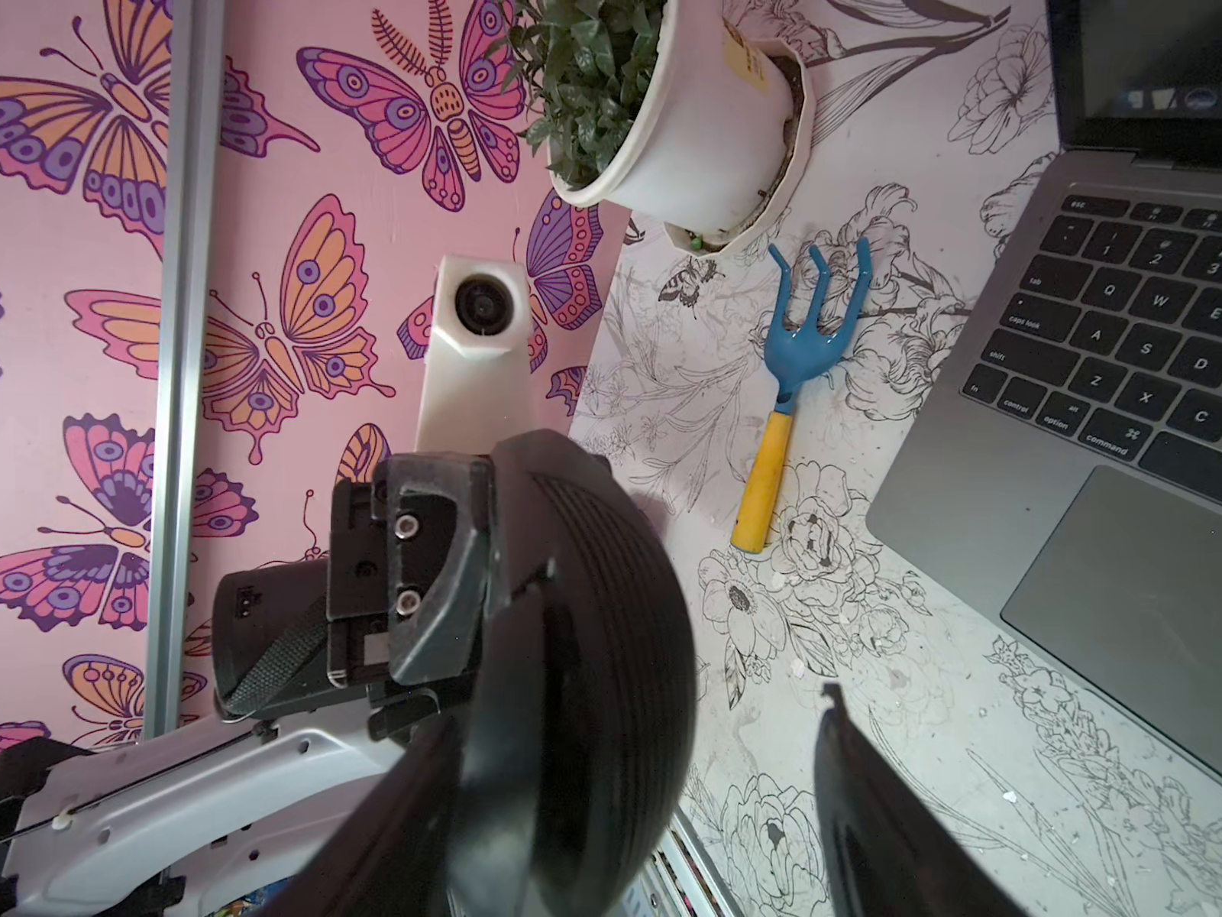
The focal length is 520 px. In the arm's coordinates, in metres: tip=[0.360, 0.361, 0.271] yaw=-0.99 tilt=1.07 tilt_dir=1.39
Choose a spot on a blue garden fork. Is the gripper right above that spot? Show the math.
Blue garden fork: at (800, 354)
Going straight down, the gripper lands at: (1063, 630)
Gap right in the image ≈ -0.135 m
Gap up in the image ≈ 0.166 m
Image right, in the arm's axes = (cos(yaw), sin(yaw)) = (cos(-0.99), sin(-0.99)) = (0.549, -0.836)
Image up, in the arm's axes = (-sin(yaw), cos(yaw)) = (0.836, 0.549)
Move = gap right × image right + gap up × image up = -0.135 × (0.549, -0.836) + 0.166 × (0.836, 0.549) = (0.065, 0.204) m
New position = tip + move = (0.360, 0.361) + (0.065, 0.204) = (0.425, 0.565) m
Length of the move = √(0.065² + 0.204²) = 0.214 m
Lined up (within 0.02 m)? 0.214 ≥ 0.02, so no
